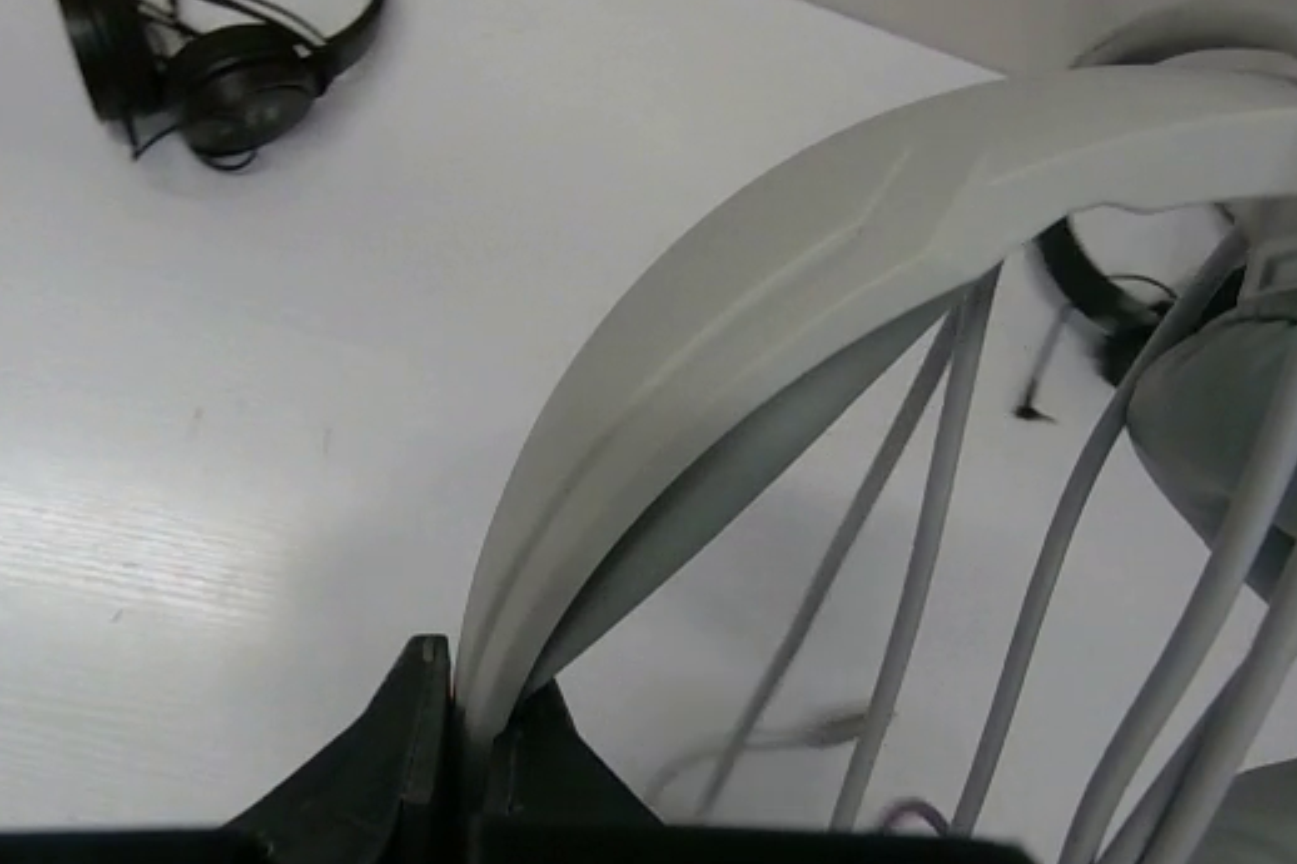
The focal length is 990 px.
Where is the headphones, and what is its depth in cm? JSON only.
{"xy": [231, 88], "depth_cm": 45.2}
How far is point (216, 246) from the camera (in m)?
0.50
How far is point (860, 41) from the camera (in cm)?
59.3
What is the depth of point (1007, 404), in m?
0.60
